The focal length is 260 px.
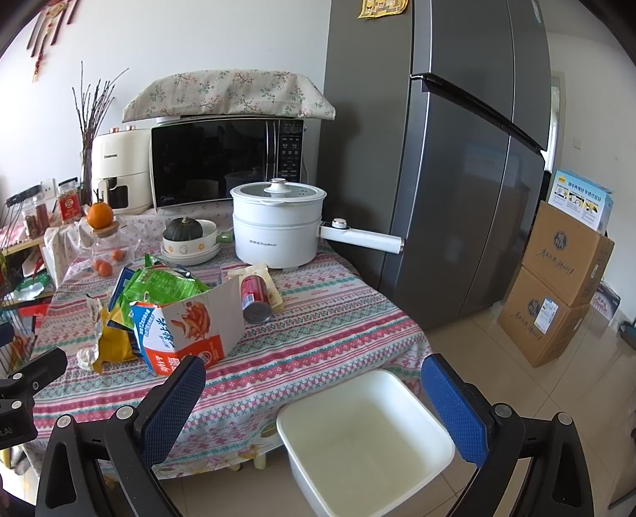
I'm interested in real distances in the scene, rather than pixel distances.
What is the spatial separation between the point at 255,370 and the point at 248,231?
0.323m

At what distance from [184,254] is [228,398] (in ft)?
1.285

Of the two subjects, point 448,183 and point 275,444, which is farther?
point 448,183

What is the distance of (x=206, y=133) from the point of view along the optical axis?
0.603m

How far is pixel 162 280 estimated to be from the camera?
38.2 centimetres

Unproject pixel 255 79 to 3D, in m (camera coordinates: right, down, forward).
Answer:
(-0.167, -0.495, 0.567)

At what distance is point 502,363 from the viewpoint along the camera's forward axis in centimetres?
73.9

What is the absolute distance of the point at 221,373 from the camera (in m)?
0.326

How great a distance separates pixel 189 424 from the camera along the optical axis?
248 millimetres

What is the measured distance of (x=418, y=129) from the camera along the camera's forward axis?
0.514 meters

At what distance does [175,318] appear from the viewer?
277mm

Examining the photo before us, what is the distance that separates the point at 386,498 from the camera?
31.1 centimetres

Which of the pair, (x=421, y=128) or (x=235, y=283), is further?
(x=421, y=128)

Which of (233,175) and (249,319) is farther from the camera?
(233,175)

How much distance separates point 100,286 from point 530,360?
1483mm

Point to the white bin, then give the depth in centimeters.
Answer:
[363,442], 43.7 centimeters

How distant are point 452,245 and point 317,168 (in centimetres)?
64.5

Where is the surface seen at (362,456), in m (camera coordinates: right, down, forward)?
(0.094, 0.403, 0.412)
